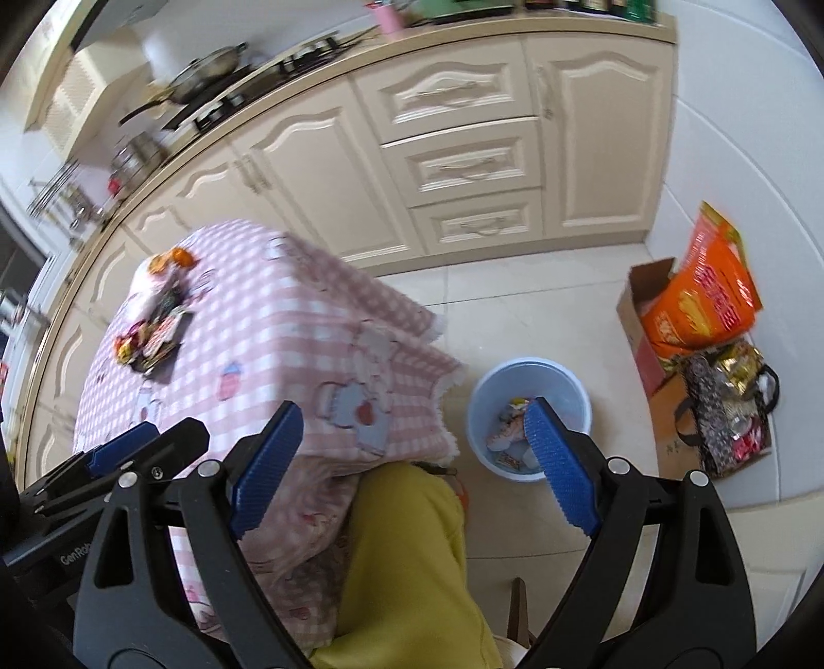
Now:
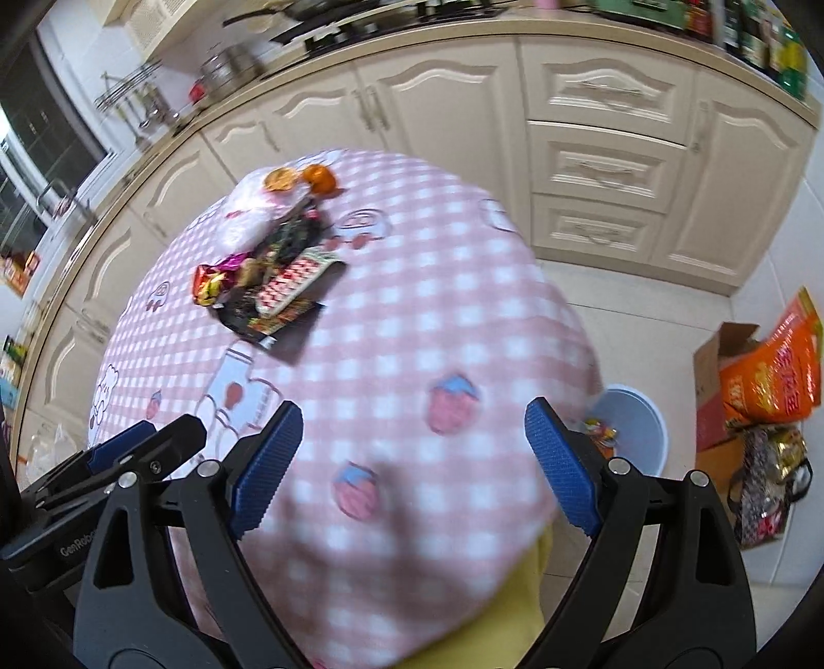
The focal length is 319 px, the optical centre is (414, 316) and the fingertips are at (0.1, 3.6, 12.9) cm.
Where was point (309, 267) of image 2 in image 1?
[171, 320]
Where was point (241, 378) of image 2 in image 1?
[146, 403]
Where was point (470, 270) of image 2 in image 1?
[249, 294]
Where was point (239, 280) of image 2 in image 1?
[139, 340]
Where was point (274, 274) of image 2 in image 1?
[154, 330]
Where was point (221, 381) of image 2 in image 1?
[137, 410]
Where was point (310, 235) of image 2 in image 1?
[175, 299]
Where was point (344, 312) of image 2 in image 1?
[190, 344]
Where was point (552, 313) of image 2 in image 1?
[294, 306]
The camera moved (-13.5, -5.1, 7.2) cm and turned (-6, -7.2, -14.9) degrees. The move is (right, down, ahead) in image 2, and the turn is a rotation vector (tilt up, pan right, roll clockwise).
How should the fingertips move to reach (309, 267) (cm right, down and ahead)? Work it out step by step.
Match in image 1: (171, 320)
Lens distortion: too large to triangulate
Estimated depth ≈ 21.3 cm
Right of the camera ≈ -7.4 cm
Down from the camera ≈ -3.4 cm
From the fingertips = (right, down, depth) - fingertips = (-7.4, -3.4, 21.3) - (0.1, 3.6, 12.9) = (-7.5, -7.0, 8.4) cm
Between the fingers? no
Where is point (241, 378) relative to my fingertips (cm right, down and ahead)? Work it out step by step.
Match in image 1: (146, 403)
Lens distortion: large, but it mostly cancels out here
With the camera's turn undone = (146, 403) rotated by (6, 7.2, 14.9) degrees = (203, 303)
Shift in y = 303 - 378 = -75 px
Pixels from centre = 303 - 316 = -13 px
Depth = (focal length * move down - pixels from centre * move ahead) / shift = (319 * (-5.1) - (-13) * 7.2) / (-75) = (-1626.9 - (-93.6)) / (-75) = -1533.3 / (-75) = 20.4 cm
Right of the camera ≈ -12.5 cm
Down from the camera ≈ 4.5 cm
From the fingertips = (right, down, depth) - fingertips = (-12.5, 4.5, 20.4) - (0.1, 3.6, 12.9) = (-12.6, 0.9, 7.5) cm
Between the fingers? no
